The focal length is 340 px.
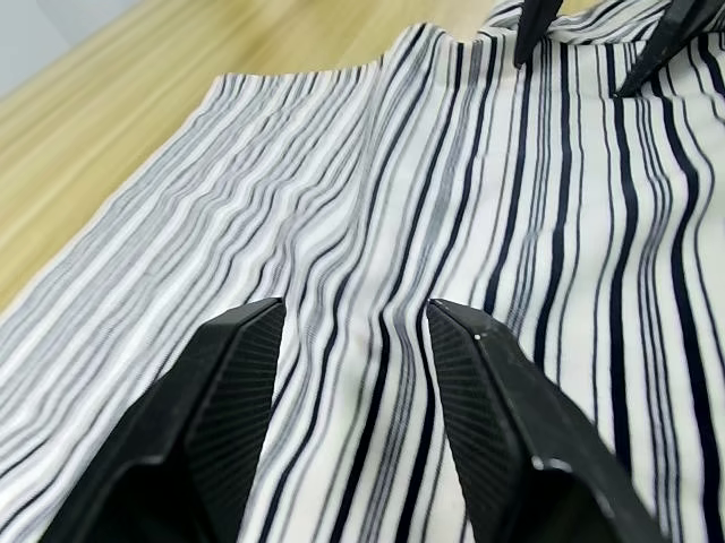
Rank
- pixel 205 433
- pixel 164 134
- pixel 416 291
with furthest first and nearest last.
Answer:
pixel 164 134
pixel 416 291
pixel 205 433

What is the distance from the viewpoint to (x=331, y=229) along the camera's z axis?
0.590 ft

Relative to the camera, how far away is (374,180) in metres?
0.188

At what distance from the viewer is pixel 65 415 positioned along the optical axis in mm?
160

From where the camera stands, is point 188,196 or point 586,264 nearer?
point 586,264

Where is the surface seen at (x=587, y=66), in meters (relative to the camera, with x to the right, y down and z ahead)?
(0.123, -0.125, 0.190)

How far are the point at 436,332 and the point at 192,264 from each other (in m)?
0.158

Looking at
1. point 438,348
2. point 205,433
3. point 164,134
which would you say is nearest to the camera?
point 205,433

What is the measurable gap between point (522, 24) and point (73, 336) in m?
0.301

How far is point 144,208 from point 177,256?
0.073 m

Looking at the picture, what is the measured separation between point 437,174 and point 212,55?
381 mm

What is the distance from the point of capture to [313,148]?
0.762 ft

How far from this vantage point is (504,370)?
62mm

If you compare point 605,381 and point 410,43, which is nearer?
point 605,381

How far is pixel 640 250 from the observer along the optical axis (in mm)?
127

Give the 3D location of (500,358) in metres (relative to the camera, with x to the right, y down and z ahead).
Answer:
(0.025, 0.013, 0.064)

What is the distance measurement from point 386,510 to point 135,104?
0.467 metres

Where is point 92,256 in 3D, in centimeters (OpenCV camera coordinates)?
(-18.3, -2.3, 22.9)

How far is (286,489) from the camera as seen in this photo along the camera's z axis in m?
0.114

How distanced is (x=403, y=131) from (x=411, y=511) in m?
0.189

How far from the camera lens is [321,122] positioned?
24.8 cm

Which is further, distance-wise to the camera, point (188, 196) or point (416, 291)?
point (188, 196)

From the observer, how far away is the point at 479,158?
18.1cm
